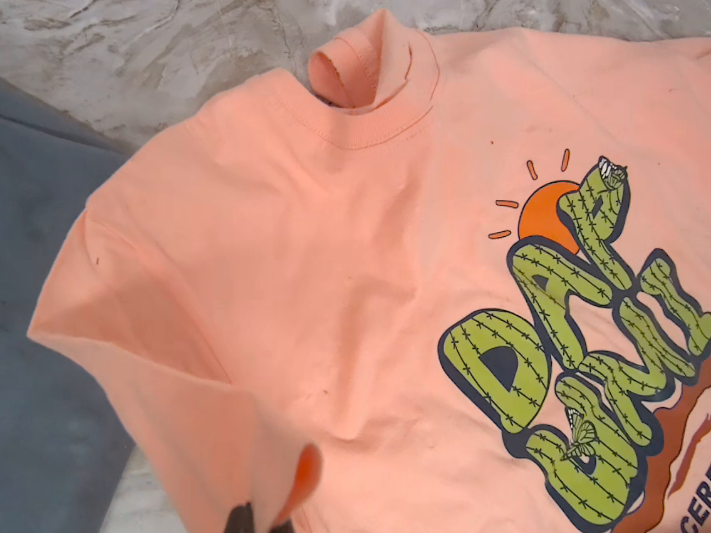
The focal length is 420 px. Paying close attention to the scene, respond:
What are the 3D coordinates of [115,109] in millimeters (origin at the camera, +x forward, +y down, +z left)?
(242, -91, 149)

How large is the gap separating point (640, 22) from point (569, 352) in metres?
0.28

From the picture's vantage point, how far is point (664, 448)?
12.71 inches

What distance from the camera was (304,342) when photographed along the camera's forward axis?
0.814 ft

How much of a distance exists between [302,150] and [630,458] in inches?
10.99

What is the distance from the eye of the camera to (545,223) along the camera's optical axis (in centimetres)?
33.2

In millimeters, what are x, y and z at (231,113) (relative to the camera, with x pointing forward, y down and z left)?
(244, -84, 75)

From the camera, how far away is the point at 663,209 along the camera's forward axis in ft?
1.24

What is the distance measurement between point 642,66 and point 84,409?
1.479ft

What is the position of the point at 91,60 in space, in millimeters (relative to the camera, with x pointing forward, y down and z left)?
(244, -122, 166)

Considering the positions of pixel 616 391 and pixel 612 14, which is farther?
pixel 612 14

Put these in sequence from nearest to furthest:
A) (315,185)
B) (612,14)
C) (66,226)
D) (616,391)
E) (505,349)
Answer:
(66,226)
(315,185)
(505,349)
(616,391)
(612,14)

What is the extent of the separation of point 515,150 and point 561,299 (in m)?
0.10

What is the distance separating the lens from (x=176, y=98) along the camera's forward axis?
0.848ft

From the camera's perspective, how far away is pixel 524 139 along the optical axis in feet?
1.08

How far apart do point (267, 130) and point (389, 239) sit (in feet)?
0.33

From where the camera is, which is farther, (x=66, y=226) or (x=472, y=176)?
(x=472, y=176)

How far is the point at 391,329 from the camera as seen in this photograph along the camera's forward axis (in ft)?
0.89

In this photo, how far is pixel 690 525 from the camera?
12.38 inches

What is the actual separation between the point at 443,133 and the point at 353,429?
0.609 ft

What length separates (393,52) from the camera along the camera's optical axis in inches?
11.02

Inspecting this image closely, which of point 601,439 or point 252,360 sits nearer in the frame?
point 252,360

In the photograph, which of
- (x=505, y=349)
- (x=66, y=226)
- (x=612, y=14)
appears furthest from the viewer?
(x=612, y=14)
